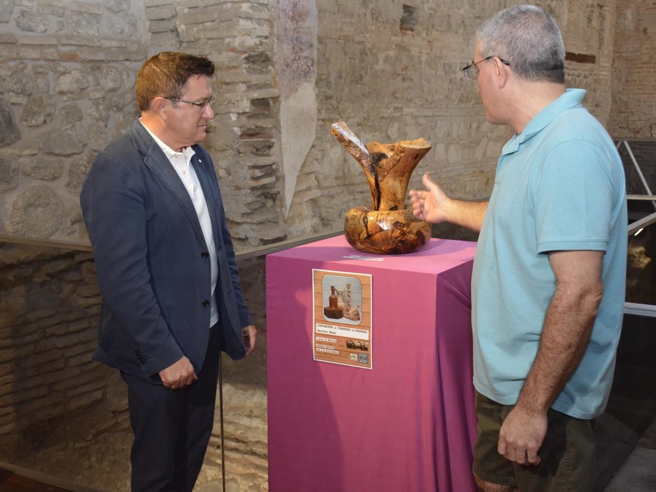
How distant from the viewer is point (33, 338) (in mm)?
3275

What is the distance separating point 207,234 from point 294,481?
2.85 ft

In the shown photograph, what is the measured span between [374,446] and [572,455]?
638mm

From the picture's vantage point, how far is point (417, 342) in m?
2.11

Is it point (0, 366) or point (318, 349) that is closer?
point (318, 349)

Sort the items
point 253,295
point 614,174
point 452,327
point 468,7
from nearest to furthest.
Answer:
point 614,174, point 452,327, point 253,295, point 468,7

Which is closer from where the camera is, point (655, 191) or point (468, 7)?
point (468, 7)

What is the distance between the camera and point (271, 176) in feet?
15.1

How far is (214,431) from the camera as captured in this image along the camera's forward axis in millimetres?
2736

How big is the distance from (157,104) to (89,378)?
141cm

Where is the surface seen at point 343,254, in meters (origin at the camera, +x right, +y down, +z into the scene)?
(0.05, 0.03, 2.34)

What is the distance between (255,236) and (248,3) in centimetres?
138

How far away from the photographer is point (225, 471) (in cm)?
279

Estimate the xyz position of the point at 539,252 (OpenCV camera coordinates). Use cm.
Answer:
(49, 2, 171)

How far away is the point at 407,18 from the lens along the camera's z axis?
20.3 ft

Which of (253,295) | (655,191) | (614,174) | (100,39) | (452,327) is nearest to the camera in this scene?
(614,174)

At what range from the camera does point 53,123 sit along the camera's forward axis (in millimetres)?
4063

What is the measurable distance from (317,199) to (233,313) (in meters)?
2.82

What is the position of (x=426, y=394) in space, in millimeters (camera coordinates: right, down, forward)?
(281, 424, 2122)

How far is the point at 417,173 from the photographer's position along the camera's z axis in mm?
6531

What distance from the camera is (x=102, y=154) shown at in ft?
6.89

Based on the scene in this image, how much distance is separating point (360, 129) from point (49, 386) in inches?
124

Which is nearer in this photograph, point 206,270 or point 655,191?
point 206,270
